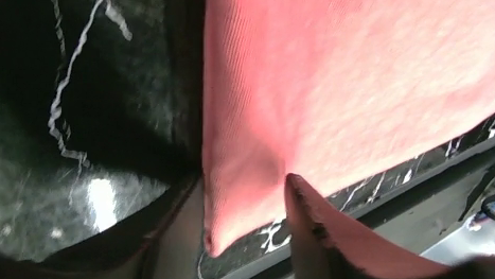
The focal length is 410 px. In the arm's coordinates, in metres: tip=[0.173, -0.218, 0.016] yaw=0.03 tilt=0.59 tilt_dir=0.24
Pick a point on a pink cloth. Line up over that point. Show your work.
Pink cloth: at (386, 7)
Going straight down, the gripper lands at: (240, 182)
Error right in the image ≈ 0.057 m
Error up in the image ≈ 0.053 m
Image right, in the arm's axes = (cos(yaw), sin(yaw)) = (cos(0.03), sin(0.03)) = (1.000, 0.030)
Image up, in the arm's axes = (-sin(yaw), cos(yaw)) = (-0.030, 1.000)
Move = error right × image right + error up × image up = 0.057 × (1.000, 0.030) + 0.053 × (-0.030, 1.000) = (0.055, 0.055) m
New position = tip + move = (0.173, -0.218) + (0.055, 0.055) = (0.228, -0.163) m
Length of the move = √(0.055² + 0.055²) = 0.078 m
Lined up to begin with (within 0.02 m)? 0.078 ≥ 0.02, so no
